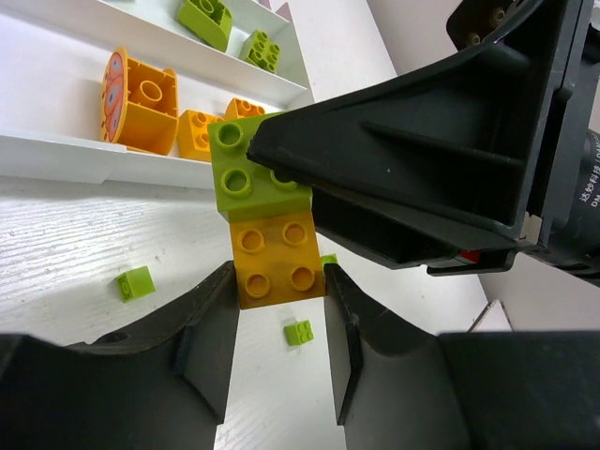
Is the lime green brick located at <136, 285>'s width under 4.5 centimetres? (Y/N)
Y

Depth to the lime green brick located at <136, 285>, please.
approx. 20.1 centimetres

